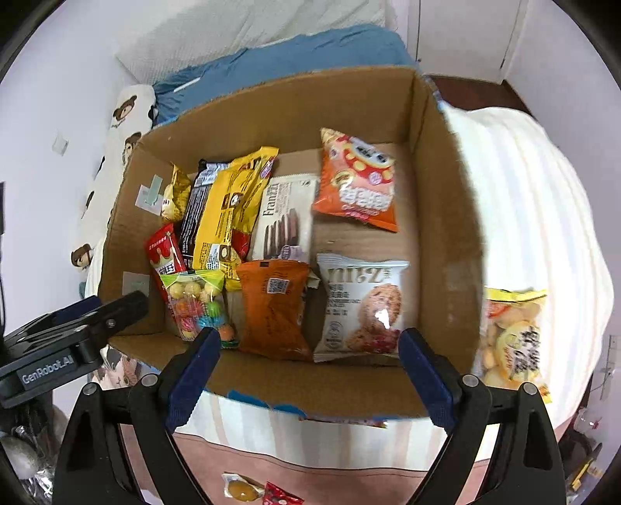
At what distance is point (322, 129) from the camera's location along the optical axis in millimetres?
231

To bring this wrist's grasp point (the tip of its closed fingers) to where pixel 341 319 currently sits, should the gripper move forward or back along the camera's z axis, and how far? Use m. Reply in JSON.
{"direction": "forward", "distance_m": 0.088}

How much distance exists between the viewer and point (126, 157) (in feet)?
2.597

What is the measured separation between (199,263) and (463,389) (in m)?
0.264

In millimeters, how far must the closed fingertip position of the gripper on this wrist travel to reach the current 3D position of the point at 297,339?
101

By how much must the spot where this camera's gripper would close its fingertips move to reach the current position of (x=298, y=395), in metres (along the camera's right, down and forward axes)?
(-0.006, 0.053, 0.020)

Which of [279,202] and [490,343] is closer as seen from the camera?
[490,343]

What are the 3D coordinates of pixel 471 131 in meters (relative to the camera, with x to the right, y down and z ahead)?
(0.221, -0.178, 0.229)

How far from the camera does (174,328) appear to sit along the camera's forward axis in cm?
29.7

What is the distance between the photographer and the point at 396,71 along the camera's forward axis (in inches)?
5.99

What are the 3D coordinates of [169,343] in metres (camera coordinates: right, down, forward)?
(-0.165, 0.094, 0.250)

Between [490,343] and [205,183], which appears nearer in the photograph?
[490,343]

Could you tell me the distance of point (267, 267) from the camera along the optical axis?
8.96 inches

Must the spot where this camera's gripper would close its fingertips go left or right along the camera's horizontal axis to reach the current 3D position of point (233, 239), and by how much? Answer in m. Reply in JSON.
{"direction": "left", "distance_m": 0.079}

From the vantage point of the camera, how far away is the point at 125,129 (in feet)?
2.614

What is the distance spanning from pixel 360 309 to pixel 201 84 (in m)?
1.413

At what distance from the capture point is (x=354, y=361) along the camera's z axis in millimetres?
225

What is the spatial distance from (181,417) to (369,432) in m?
0.231

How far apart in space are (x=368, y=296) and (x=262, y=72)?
129.1cm

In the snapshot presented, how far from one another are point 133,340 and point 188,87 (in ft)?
4.504

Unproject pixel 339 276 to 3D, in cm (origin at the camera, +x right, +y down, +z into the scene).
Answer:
(3.1, 1.0, 22.7)

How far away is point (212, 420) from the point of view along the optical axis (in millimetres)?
269

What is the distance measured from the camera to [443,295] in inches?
6.56

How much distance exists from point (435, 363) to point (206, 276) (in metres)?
0.229
